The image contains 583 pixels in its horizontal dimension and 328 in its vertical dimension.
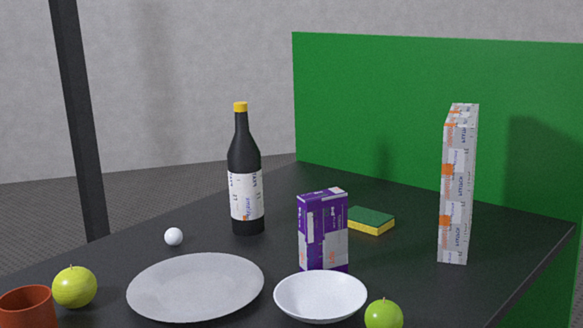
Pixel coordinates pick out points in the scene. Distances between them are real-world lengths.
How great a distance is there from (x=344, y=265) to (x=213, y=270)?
0.861ft

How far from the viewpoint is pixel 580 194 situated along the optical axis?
4.226ft

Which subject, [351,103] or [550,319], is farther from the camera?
[351,103]

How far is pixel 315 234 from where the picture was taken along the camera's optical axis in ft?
3.493

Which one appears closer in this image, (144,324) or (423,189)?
(144,324)

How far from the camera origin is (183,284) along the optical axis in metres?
1.097

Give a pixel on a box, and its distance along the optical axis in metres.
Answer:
[457, 182], 1.093 metres

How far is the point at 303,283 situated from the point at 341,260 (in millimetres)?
97

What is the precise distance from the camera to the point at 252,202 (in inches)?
50.40

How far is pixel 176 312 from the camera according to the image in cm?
100.4

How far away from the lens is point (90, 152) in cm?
231.0

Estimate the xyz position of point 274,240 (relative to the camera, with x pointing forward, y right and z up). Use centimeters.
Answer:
(127.7, -3.7, -17.1)

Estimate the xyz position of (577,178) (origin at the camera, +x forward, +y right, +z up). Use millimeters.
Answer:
(1284, 641, -33)

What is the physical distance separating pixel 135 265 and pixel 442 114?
2.730 feet

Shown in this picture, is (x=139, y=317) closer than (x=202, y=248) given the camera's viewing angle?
Yes

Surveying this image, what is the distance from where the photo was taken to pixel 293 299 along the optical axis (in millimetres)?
1027

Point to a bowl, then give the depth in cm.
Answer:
(320, 296), 104.0 cm

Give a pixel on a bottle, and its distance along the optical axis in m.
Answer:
(244, 177), 1.259 m

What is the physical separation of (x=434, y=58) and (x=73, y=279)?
38.41 inches

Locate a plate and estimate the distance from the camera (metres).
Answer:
(194, 287), 1.087 metres

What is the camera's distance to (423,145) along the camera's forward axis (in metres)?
1.520
